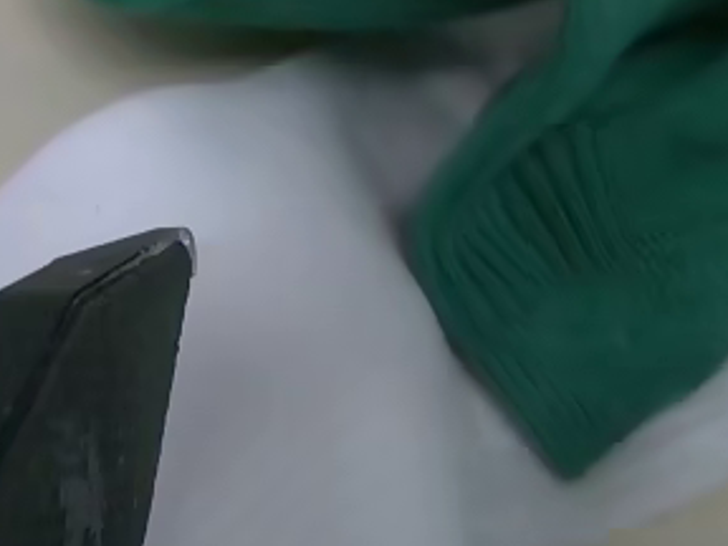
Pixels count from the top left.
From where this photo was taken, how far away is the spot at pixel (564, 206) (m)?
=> 0.138
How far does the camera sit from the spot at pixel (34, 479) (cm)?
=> 6.8
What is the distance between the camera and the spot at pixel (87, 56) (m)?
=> 0.160
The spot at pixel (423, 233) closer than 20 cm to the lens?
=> Yes.
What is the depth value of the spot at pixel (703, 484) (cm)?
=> 15.2
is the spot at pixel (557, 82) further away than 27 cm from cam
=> No.
